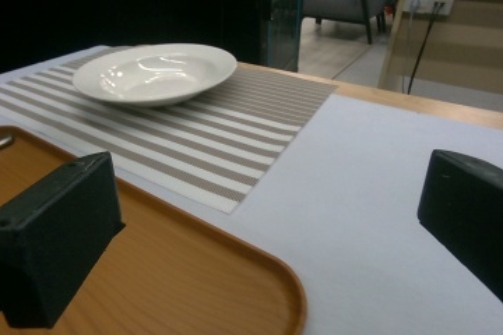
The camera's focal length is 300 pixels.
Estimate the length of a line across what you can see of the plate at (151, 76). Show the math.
Real size ≈ 20.1 cm
Edge pixels: (73, 81), (234, 69)
Size in pixels = √((234 − 73)² + (81 − 69)²) = 161 px
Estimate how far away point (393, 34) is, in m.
1.345
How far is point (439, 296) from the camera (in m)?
0.182
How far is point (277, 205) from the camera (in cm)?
24.6
